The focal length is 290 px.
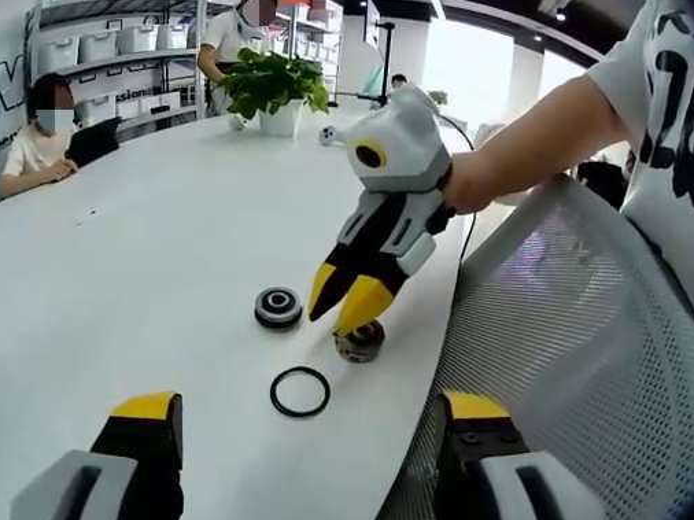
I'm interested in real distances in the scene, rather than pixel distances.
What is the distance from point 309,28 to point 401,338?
14.908 feet

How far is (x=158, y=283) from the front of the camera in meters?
0.27

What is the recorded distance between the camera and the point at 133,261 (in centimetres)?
29.6

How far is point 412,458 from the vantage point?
182mm

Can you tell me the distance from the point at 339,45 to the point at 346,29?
2.838 ft

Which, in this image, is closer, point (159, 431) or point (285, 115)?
point (159, 431)

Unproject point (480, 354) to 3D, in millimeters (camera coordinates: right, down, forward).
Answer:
(133, 91, 253)

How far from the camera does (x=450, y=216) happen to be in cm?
24.7

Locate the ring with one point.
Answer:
(299, 391)

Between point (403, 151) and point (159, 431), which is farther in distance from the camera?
point (403, 151)

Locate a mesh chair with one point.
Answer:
(572, 345)

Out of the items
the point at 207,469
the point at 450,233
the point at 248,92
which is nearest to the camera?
the point at 207,469

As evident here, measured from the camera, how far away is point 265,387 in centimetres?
20.5

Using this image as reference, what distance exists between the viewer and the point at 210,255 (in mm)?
328

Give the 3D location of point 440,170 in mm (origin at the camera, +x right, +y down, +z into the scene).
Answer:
(76, -71, 216)

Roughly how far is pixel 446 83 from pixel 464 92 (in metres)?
0.36

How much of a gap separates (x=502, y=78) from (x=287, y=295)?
18.493ft

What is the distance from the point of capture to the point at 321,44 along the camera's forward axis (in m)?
3.54

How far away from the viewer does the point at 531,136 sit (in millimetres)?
237
